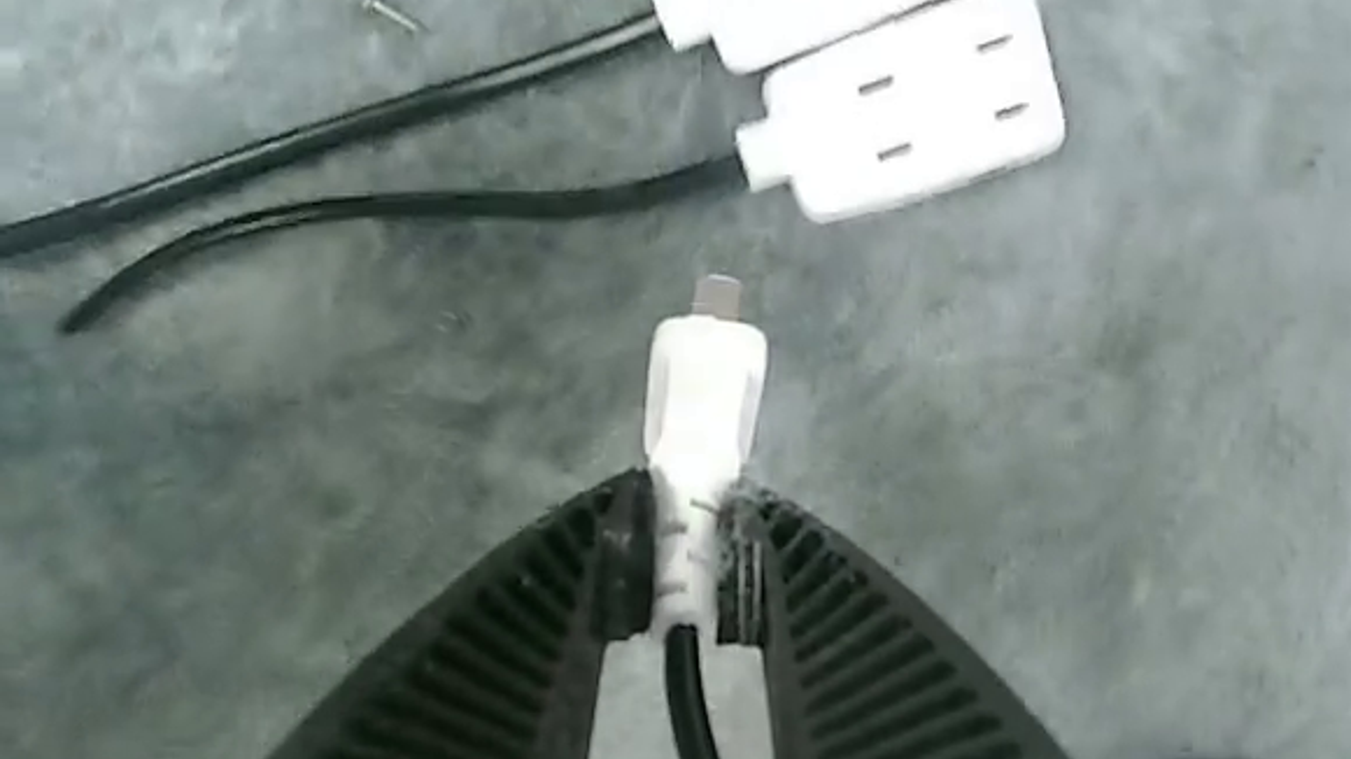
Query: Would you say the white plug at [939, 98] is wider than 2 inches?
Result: no
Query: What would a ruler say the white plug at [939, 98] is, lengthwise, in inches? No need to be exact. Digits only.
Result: 2
